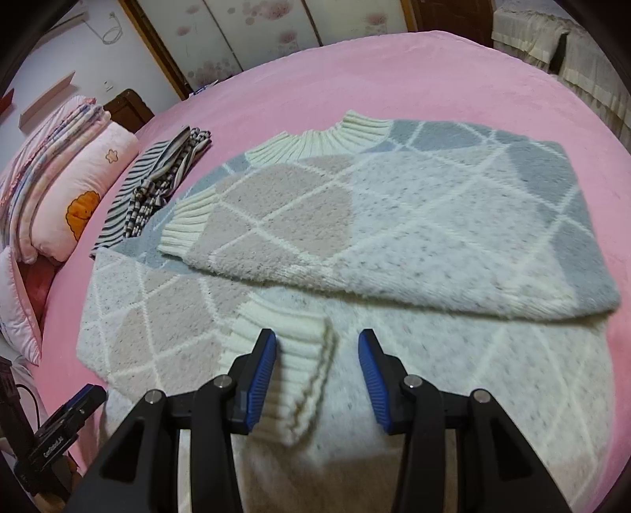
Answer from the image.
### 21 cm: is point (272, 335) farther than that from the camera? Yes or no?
No.

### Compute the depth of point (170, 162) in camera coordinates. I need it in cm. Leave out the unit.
32.1

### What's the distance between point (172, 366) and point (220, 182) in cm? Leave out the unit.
18.3

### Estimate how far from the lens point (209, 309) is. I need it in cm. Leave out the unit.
15.7

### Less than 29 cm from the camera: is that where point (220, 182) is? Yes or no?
Yes.

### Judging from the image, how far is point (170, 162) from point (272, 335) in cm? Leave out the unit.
37.1

